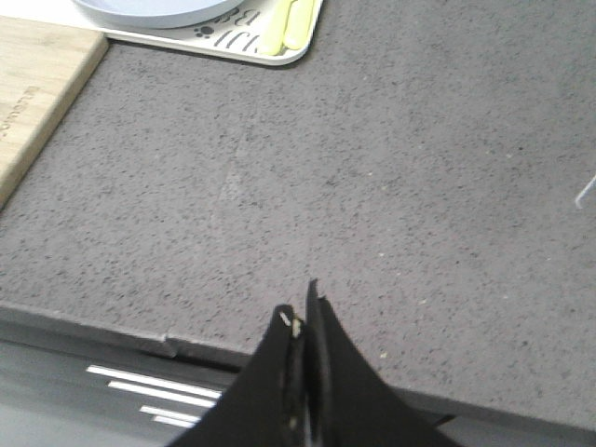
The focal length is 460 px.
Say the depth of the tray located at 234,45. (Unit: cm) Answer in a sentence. The tray located at 234,45 appears at a camera distance of 45.3cm.
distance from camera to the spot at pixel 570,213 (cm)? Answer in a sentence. The range from the camera to the spot at pixel 570,213 is 35.9cm.
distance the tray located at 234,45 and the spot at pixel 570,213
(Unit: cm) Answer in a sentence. The actual distance between the tray located at 234,45 and the spot at pixel 570,213 is close to 33.3cm.
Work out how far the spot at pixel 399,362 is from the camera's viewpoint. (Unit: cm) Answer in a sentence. In camera coordinates, the spot at pixel 399,362 has a depth of 29.3cm.
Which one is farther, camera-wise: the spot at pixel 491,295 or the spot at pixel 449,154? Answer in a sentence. As for the spot at pixel 491,295 and the spot at pixel 449,154, the farther away is the spot at pixel 449,154.
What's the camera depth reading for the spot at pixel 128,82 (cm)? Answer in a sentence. The spot at pixel 128,82 sits 42.5cm from the camera.
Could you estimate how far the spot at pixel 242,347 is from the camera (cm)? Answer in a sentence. From the viewpoint of this photo, the spot at pixel 242,347 is 29.5cm away.
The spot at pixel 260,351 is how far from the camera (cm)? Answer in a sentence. From the viewpoint of this photo, the spot at pixel 260,351 is 8.9cm away.
